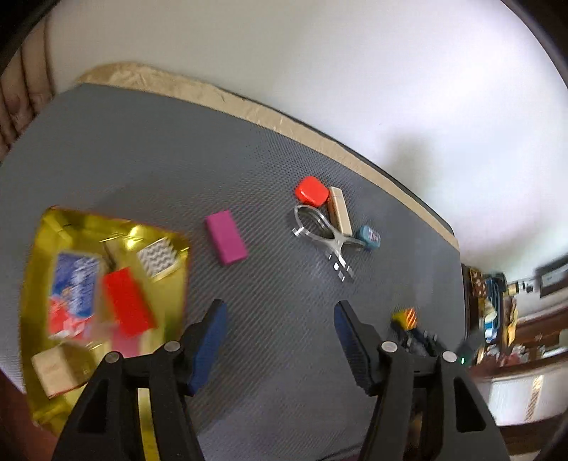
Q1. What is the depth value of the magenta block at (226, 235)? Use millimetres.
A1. 231mm

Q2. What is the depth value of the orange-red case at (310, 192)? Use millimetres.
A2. 298mm

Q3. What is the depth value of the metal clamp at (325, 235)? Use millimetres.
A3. 294mm

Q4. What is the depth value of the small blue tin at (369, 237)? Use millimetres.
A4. 313mm

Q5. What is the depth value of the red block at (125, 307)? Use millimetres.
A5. 154mm

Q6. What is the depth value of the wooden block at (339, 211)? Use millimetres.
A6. 305mm

